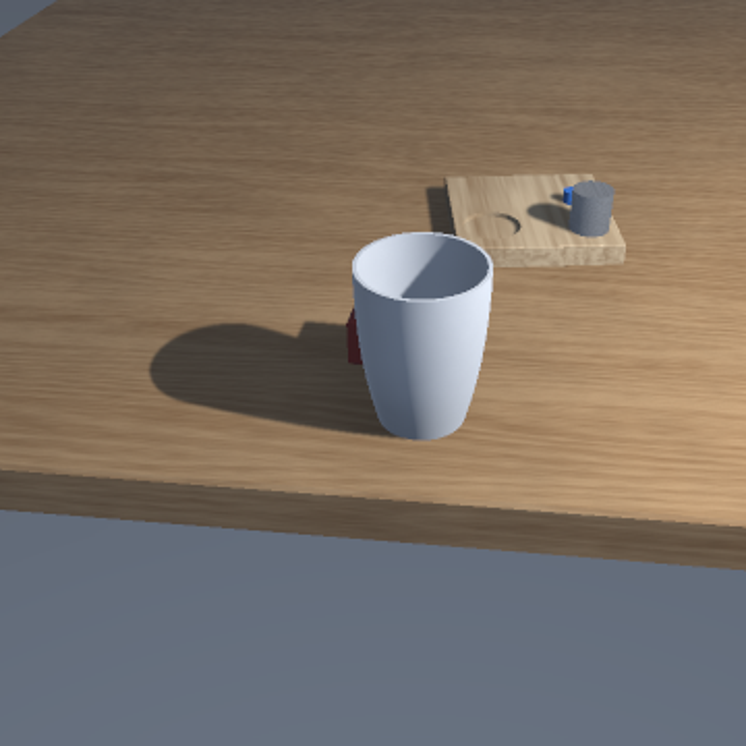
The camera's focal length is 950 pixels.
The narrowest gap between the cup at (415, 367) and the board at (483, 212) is 12 cm.
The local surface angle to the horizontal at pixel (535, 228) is 0 degrees.
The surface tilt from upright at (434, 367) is 5 degrees.
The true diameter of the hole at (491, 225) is 4 cm.
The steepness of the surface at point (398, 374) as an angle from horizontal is 84 degrees.
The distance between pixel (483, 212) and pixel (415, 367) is 23 cm.
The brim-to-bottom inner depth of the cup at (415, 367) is 8 cm.
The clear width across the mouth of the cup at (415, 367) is 6 cm.
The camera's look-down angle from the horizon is 36 degrees.
